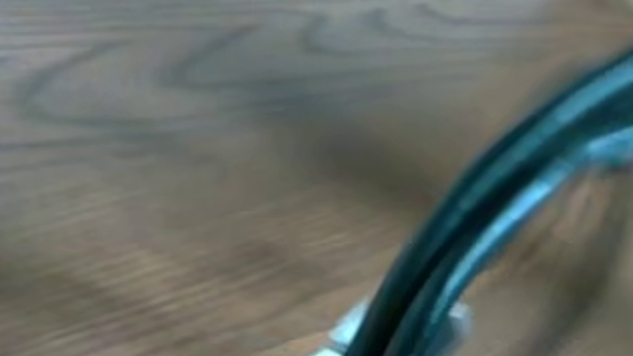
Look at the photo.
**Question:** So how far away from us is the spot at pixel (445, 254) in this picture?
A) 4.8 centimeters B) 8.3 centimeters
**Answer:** B

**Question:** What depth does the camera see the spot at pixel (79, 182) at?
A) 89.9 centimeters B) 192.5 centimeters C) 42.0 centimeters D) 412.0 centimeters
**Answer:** C

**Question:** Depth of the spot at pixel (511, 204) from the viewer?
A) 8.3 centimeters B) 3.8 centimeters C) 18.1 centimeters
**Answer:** A

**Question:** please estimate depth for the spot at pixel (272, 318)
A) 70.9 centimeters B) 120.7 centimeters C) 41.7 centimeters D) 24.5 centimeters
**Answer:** C

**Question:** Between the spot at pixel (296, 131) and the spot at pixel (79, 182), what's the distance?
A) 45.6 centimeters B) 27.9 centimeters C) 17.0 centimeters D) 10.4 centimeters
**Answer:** C

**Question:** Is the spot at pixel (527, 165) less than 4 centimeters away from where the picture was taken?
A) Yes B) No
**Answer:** B

